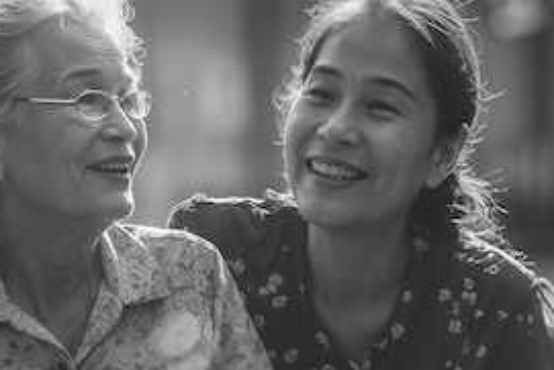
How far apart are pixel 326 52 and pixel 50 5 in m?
0.47

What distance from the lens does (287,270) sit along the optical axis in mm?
3672

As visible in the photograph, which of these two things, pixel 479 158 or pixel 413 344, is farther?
pixel 479 158

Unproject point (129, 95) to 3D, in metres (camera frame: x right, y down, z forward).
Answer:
(-0.22, -0.13, 3.35)

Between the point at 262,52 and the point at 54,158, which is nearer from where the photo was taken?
the point at 54,158

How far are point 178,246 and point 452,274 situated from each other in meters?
0.44

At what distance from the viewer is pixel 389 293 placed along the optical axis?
3623mm

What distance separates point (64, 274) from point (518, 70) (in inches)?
470

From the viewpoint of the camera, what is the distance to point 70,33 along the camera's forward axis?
10.9 feet

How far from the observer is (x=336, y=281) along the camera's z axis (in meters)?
3.62

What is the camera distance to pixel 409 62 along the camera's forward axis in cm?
353

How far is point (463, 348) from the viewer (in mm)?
3510

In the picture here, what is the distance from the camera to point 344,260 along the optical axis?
3.59 m

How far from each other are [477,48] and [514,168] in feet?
37.0

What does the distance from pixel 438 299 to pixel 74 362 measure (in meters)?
0.62

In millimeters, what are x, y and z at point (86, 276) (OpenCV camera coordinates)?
(-289, 140, 3397)

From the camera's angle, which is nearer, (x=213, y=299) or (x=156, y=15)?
(x=213, y=299)

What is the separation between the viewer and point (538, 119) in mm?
15066

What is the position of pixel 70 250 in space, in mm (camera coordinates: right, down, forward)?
(-310, 98, 3361)

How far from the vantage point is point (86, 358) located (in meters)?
3.33

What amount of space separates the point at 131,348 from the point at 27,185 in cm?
29
